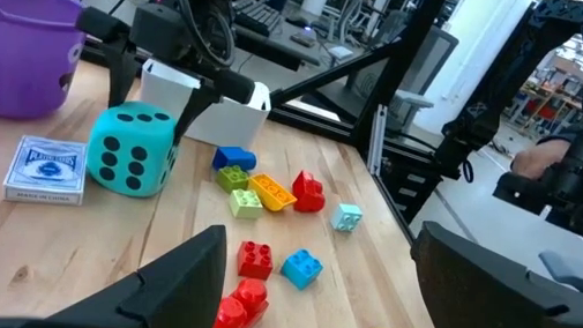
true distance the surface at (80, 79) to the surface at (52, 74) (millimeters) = 182
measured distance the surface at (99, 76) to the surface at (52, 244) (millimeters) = 404
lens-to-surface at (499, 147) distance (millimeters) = 4951
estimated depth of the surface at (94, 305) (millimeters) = 61
